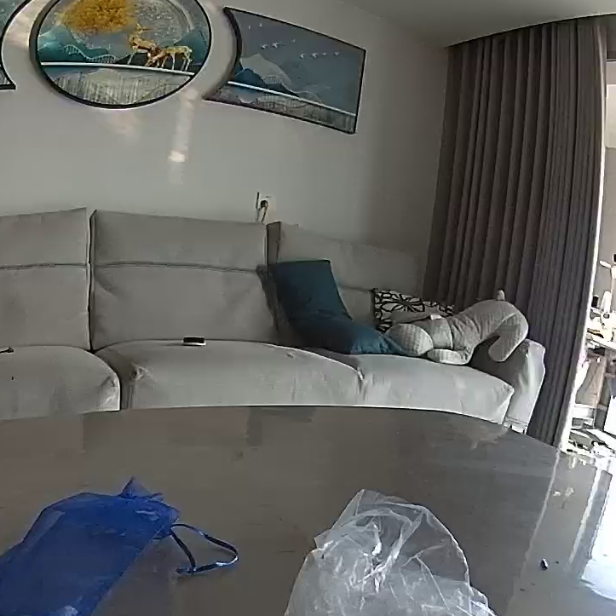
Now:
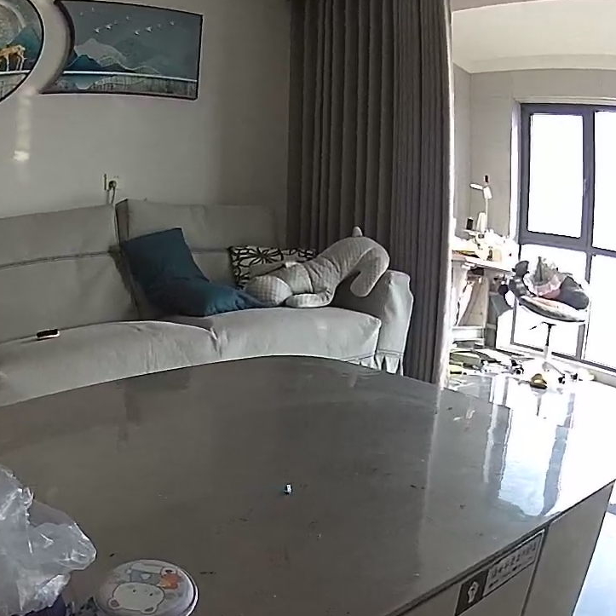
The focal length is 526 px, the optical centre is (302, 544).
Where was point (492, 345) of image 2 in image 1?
[600, 426]
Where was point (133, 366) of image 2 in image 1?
[279, 392]
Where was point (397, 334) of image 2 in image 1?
[526, 404]
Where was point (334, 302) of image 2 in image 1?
[472, 363]
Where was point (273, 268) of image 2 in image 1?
[416, 318]
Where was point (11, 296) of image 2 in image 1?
[154, 296]
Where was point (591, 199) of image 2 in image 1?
out of view
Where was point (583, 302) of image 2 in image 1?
out of view
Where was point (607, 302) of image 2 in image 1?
out of view
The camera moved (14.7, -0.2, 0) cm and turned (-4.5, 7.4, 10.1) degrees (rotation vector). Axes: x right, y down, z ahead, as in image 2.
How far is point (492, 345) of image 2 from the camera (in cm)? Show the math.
In image 1: (600, 426)
Lens distortion: too large to triangulate
Depth by eye ~ 345.6 cm
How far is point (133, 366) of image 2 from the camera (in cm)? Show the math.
In image 1: (279, 392)
Lens distortion: too large to triangulate
Depth by eye ~ 134.4 cm
